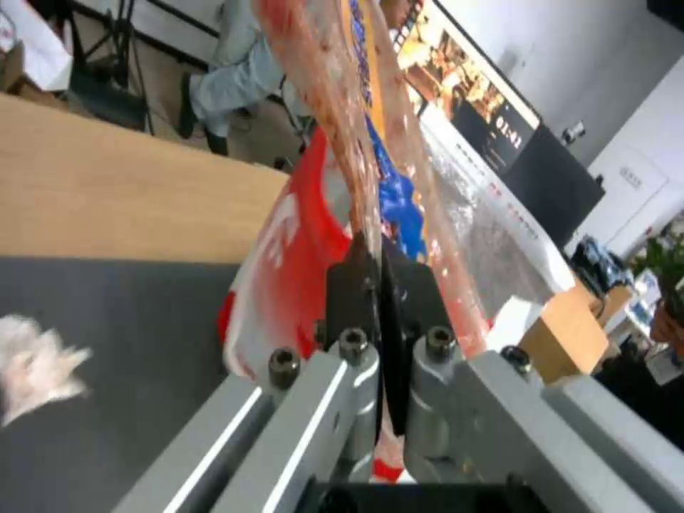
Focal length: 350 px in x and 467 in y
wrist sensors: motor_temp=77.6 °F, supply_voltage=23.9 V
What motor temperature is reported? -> 77.6 °F
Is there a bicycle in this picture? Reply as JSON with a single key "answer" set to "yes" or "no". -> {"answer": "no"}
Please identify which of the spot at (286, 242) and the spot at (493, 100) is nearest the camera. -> the spot at (286, 242)
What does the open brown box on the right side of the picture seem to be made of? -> Cardboard
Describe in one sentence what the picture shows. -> A metal gripper holds a crumpled clear plastic wrapper with blue and orange markings above a red and white container, in a tilted view of a room with tables, a screen and people.
